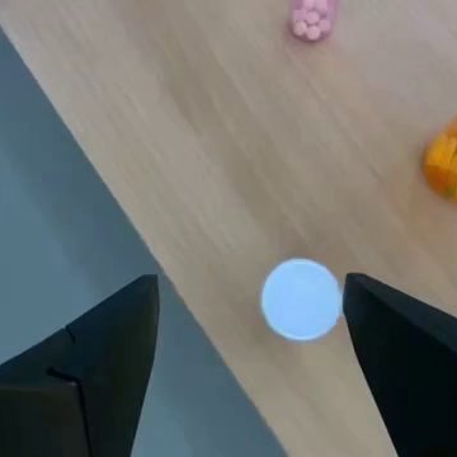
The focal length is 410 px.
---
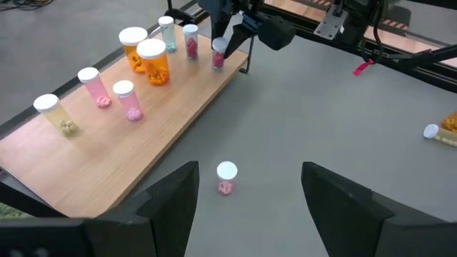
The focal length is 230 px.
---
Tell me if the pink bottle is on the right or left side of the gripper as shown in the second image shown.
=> left
